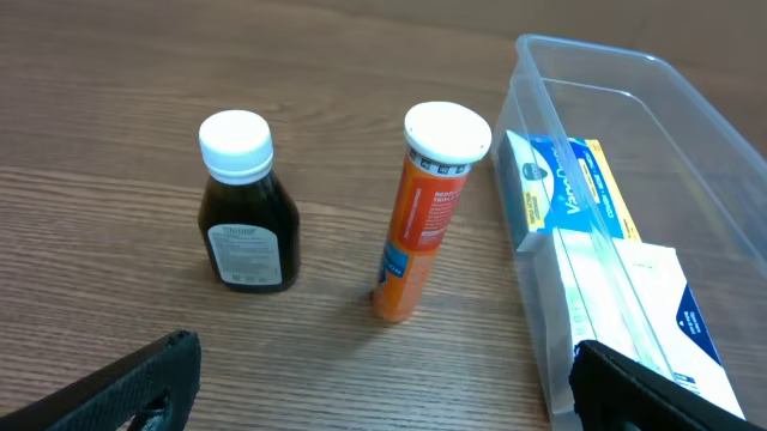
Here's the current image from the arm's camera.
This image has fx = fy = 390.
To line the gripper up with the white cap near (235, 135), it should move sixty-three millimetres left and thirty millimetres up.
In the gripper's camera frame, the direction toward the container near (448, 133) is up.
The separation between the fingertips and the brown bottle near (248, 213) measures one hundred sixteen millimetres.
